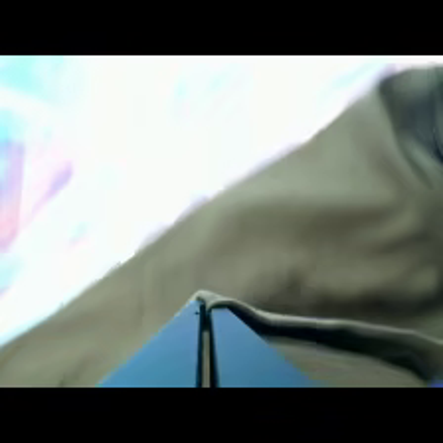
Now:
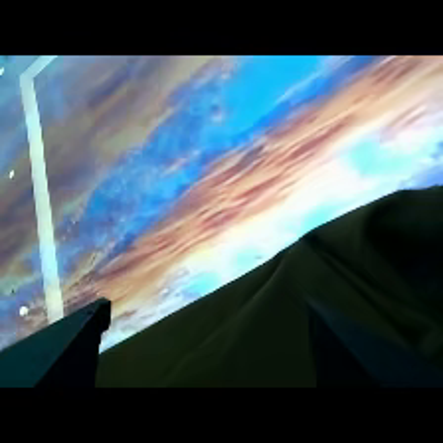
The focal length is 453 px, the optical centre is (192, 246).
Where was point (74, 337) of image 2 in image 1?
on the gripper
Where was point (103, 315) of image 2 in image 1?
on the gripper
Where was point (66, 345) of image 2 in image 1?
on the gripper
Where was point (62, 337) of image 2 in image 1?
on the gripper
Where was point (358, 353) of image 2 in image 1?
on the gripper
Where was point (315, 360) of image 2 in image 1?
on the gripper
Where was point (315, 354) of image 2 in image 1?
on the gripper
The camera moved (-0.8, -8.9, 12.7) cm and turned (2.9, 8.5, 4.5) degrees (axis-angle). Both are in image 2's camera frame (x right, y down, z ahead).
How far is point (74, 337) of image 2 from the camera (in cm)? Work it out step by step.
In image 1: it moves with the camera, so can't triangulate
Depth by eye ≈ 14.4 cm
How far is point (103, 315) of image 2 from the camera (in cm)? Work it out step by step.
In image 1: it moves with the camera, so can't triangulate
Depth by eye ≈ 17.9 cm
